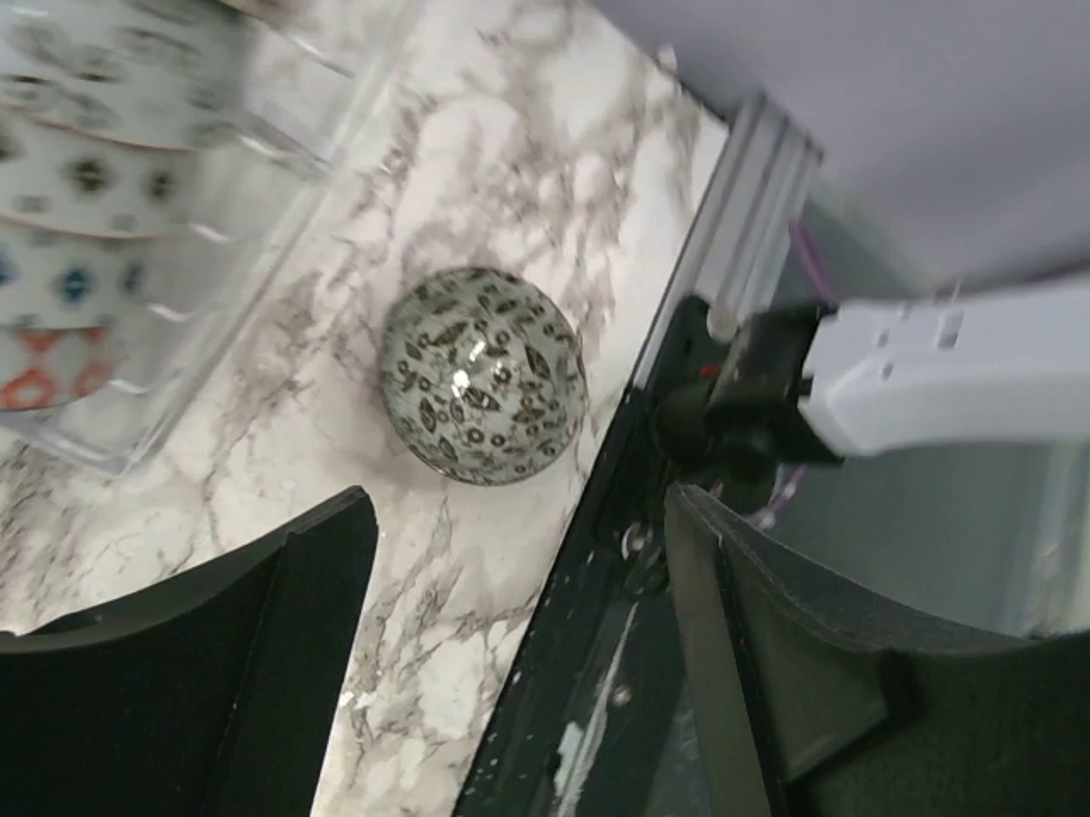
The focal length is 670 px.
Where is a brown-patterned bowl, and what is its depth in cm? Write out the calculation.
Location: (482, 361)
Endpoints: (464, 269), (500, 484)
Span in the image = sqrt((500 - 464)^2 + (484 - 269)^2) = 218 px
Real span: about 11.5 cm
Depth = focal length * real span / span in the image = 670 * 11.5 / 218 = 35.3 cm
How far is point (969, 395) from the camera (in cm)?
27.1
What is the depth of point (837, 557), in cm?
53.6
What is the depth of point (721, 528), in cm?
11.4
